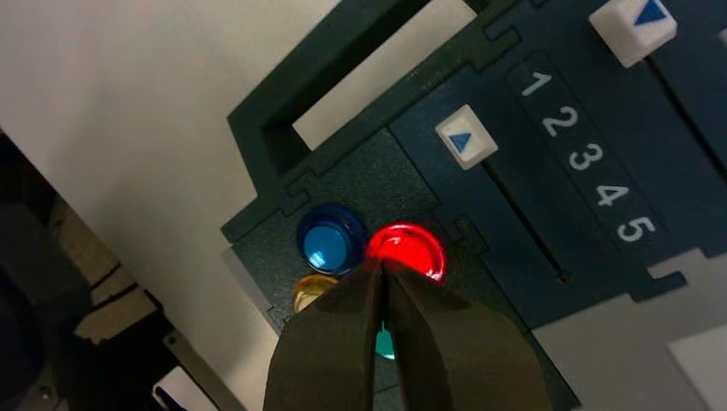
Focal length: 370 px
What's the camera depth reading for pixel (x=315, y=231)? (in metres) Roughly is fine. Format: JSON
Answer:
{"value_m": 0.15}
Locate a blue button with one point. Format: JSON
Answer:
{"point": [328, 241]}
How far away from the viewer does pixel (x=77, y=99) sit? (in metres) Roughly is fine. Format: JSON
Answer:
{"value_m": 0.31}
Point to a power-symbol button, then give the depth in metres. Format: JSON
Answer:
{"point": null, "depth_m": null}
